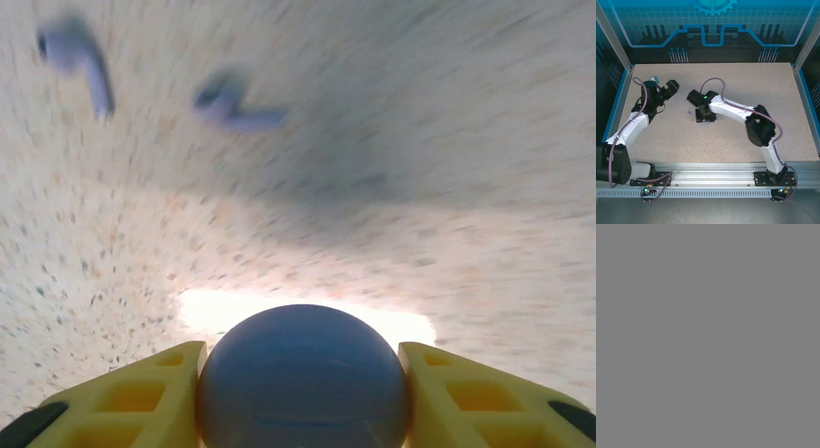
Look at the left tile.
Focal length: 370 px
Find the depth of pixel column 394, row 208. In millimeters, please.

Roughly 141 millimeters.

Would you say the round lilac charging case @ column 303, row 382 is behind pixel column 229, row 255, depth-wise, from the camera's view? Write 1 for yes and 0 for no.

0

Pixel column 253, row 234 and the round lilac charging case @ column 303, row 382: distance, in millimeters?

Roughly 80 millimeters.

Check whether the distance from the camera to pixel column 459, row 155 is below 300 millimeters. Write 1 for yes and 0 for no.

1

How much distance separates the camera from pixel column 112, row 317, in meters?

Roughly 0.16 meters.

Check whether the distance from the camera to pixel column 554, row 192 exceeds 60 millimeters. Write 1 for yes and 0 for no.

1

